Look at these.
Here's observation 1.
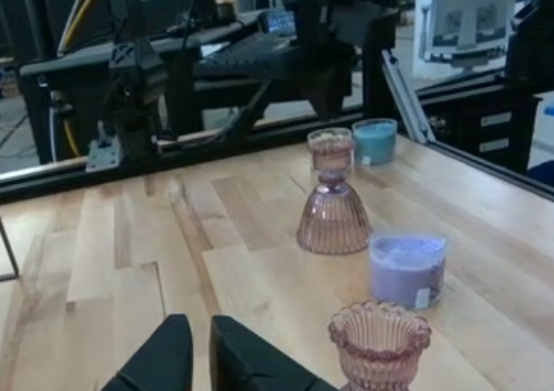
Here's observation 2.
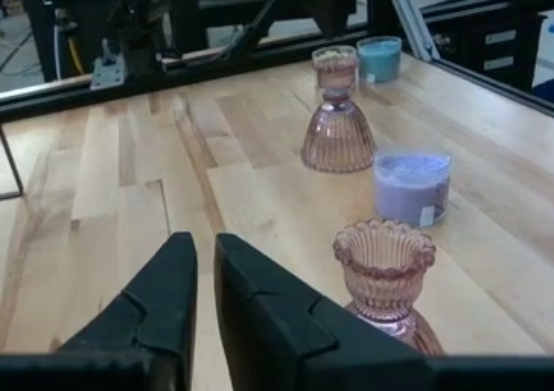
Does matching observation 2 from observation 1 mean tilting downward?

yes

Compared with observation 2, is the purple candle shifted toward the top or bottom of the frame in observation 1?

bottom

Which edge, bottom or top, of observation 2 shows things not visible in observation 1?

bottom

